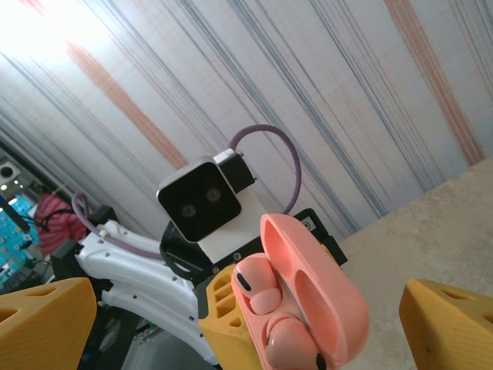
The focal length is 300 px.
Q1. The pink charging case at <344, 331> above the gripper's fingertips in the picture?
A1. No.

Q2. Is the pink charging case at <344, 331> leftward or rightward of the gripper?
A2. Right.

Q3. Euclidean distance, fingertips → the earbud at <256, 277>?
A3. 0.8in.

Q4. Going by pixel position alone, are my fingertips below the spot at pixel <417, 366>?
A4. No.

